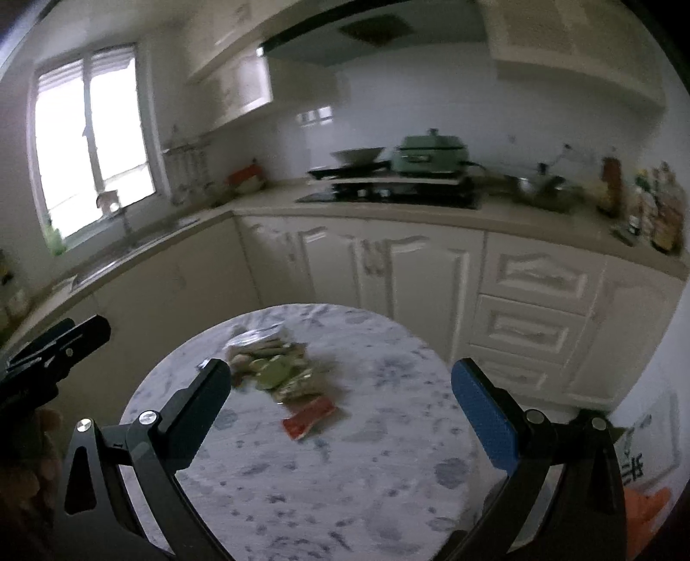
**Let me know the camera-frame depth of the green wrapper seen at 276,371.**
371 millimeters

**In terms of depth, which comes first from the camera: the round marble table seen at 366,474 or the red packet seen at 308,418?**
The round marble table

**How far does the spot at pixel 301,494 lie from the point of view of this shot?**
228 millimeters

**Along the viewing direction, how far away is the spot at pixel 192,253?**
1175 millimeters

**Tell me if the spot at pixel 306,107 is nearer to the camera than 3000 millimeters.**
Yep

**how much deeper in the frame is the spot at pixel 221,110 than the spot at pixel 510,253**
721 millimeters

